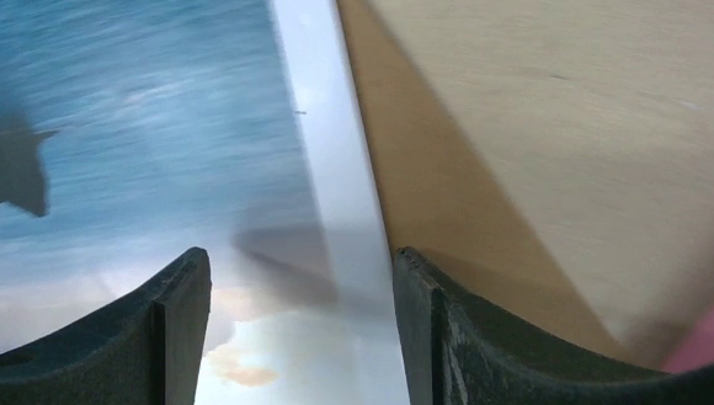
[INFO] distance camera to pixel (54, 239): 6.6 inches
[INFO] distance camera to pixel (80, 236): 6.5 inches
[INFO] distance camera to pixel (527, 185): 5.7 inches
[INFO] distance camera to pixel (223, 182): 6.1 inches
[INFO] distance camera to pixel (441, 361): 3.9 inches
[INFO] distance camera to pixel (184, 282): 4.4 inches
